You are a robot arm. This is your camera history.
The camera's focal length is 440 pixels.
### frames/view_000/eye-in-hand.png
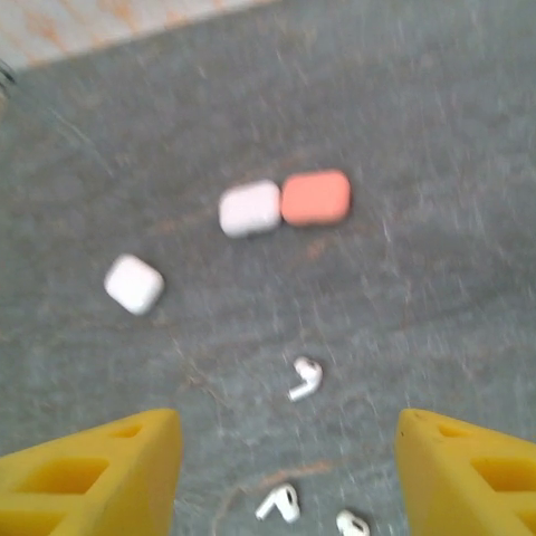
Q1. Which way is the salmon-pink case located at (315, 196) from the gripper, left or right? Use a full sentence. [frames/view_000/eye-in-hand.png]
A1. In the photo, the salmon-pink case located at (315, 196) is found to the right of the gripper.

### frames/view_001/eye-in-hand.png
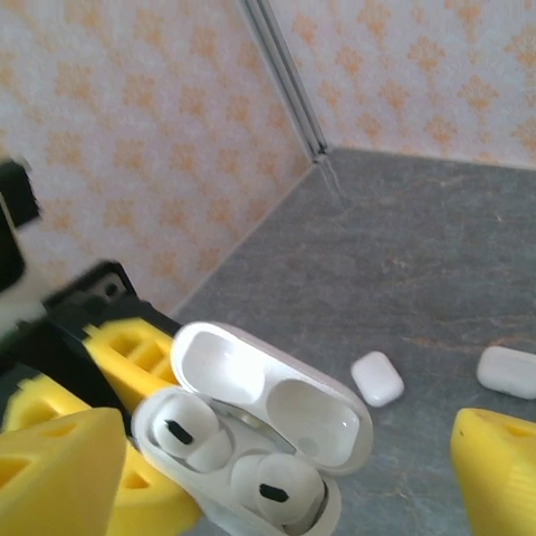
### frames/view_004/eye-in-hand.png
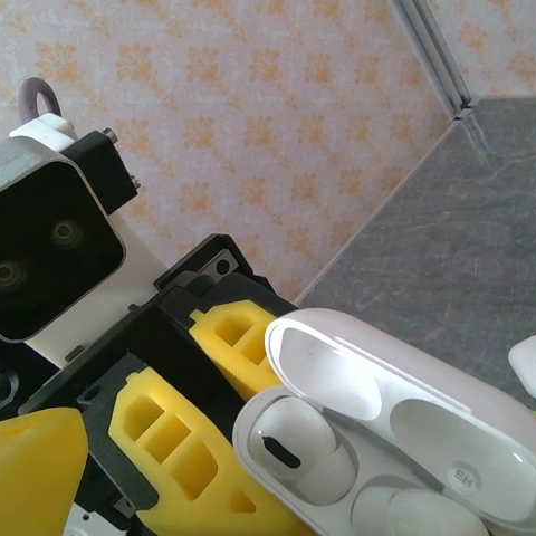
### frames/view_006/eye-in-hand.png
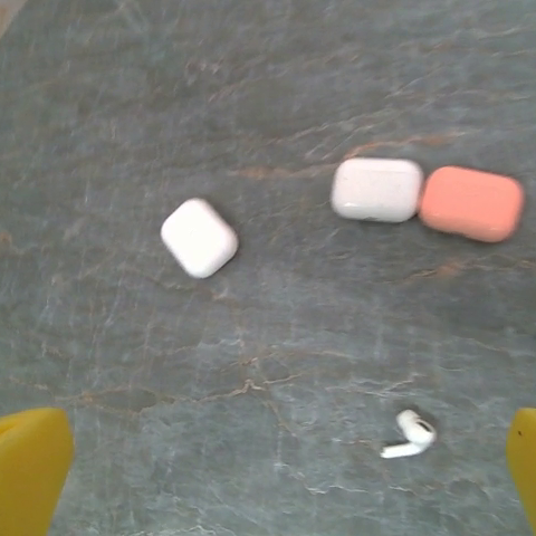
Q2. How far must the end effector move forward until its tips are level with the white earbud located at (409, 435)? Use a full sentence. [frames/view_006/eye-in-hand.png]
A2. The gripper's remaining advance to be level with the white earbud located at (409, 435) is 11.1 centimeters.

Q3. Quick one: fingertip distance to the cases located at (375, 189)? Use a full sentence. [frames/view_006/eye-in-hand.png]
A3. The distance from the fingertips to the cases located at (375, 189) is 22.7 centimeters.

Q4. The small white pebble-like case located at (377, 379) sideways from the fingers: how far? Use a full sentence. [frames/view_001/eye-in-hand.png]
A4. For the fingers to line up with the small white pebble-like case located at (377, 379), the hand should shift 9.7 centimeters to the right.

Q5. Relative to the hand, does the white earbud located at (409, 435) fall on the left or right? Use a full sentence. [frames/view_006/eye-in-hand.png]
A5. To center on the white earbud located at (409, 435), the arm must translate right.

